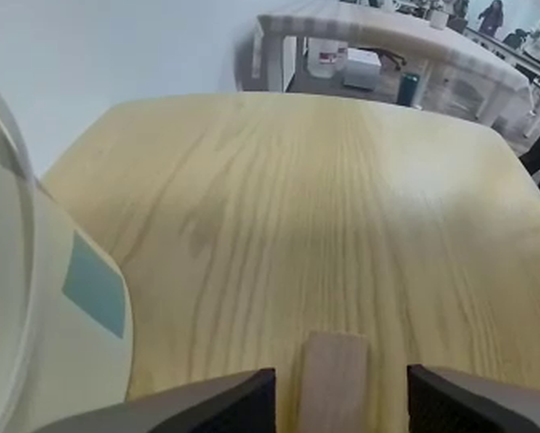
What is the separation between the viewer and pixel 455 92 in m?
2.26

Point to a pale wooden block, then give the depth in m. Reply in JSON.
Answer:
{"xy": [332, 396], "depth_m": 0.089}

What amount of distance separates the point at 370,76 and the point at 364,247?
93.92 inches

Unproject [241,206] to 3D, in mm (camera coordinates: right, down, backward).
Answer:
(-23, -8, -196)

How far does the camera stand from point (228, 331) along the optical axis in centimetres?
13.2

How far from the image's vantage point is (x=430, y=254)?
14.4 cm

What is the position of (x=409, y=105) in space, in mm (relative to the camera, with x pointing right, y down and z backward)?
(1078, -960, -1705)

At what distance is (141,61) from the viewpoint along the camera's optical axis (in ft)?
1.45

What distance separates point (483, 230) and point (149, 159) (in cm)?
32.9

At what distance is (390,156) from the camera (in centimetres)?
22.3

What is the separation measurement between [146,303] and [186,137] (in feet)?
0.64

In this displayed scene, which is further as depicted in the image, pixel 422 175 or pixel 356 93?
pixel 356 93

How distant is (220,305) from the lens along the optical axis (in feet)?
0.47

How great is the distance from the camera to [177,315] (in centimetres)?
14.3

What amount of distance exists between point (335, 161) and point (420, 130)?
5.34 inches

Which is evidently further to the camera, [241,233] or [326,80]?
[326,80]

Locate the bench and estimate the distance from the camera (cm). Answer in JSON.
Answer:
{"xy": [308, 191], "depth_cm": 19.9}

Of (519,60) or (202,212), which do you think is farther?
(519,60)

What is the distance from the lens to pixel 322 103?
0.31 m
